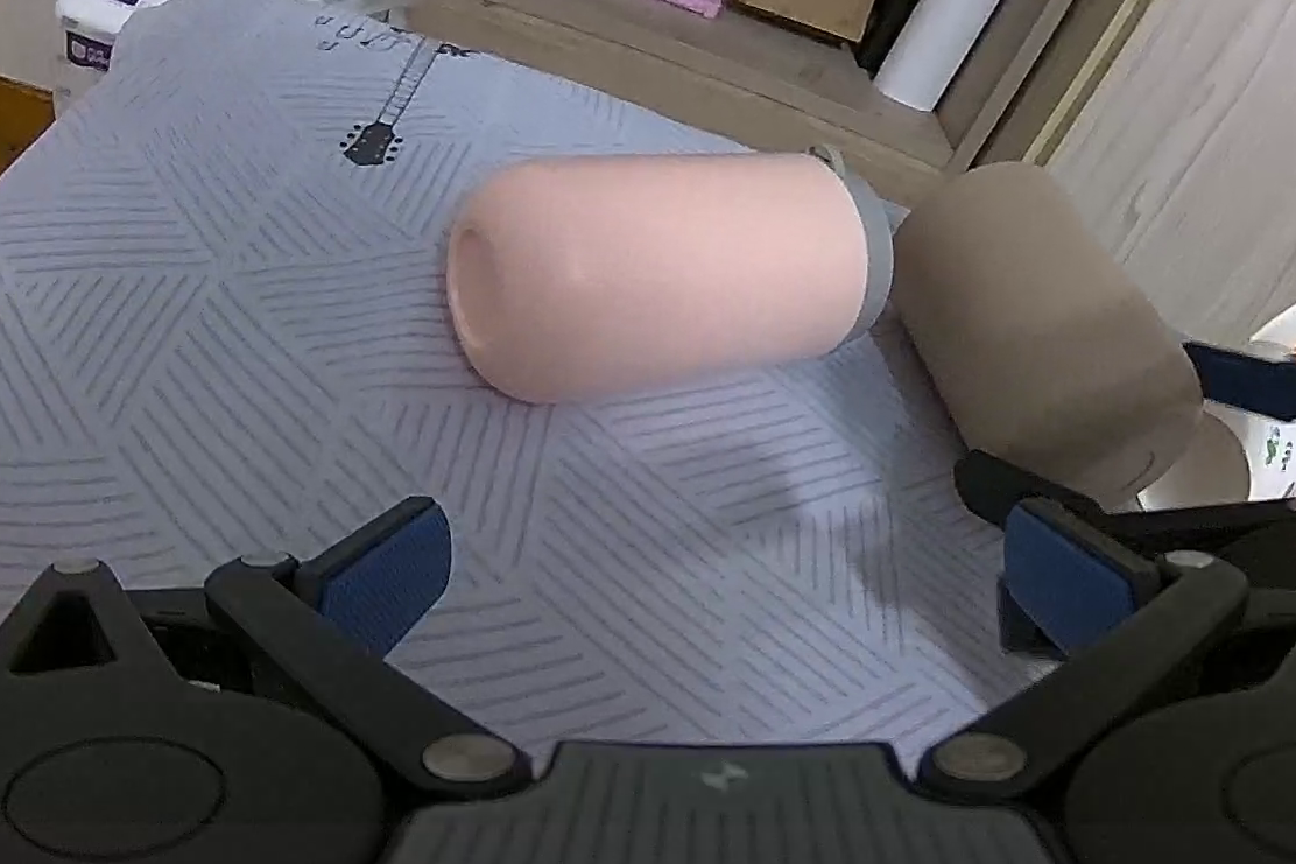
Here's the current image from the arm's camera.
Calling sorted(objects, key=lambda o: o.y) on pixel coordinates with y pointing down, which is first, the white roll or the pink cup?
the white roll
Dragging both straight at the camera, does the white roll reach it after the pink cup?
yes
If the white roll slid into the pink cup, which way would the pink cup get knocked from the camera's view, left or right?
left
Is this statement false or true: the pink cup is not to the left of the white roll?
false
If a lamp at the camera lit two equally pale objects, which would get more light, the white roll or the pink cup?
the pink cup
